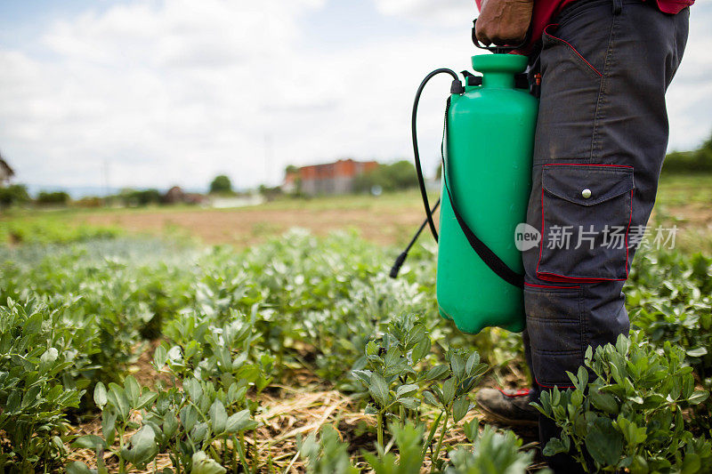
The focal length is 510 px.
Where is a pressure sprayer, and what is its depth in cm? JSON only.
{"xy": [481, 191], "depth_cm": 86.7}
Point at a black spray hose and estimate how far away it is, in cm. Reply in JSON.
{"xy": [418, 167], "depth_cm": 95.7}
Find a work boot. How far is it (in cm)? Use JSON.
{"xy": [508, 406], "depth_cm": 96.8}
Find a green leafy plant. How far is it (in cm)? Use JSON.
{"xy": [173, 426], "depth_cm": 67.7}
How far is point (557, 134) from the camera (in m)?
0.794
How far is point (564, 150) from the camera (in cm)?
78.7
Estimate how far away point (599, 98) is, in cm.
77.4
